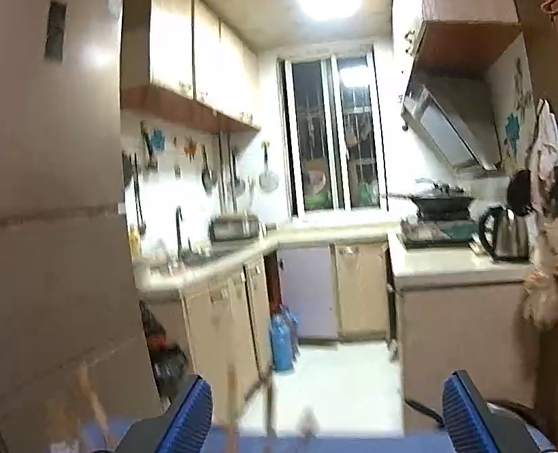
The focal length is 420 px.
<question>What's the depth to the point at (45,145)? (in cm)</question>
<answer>85.2 cm.</answer>
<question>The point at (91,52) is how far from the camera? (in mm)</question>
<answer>997 mm.</answer>
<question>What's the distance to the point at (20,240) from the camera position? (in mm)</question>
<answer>774 mm.</answer>
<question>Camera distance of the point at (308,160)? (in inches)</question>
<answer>135.9 in.</answer>
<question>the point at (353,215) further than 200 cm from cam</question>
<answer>Yes.</answer>
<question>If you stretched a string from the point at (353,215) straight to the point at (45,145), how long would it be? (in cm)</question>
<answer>278.0 cm.</answer>
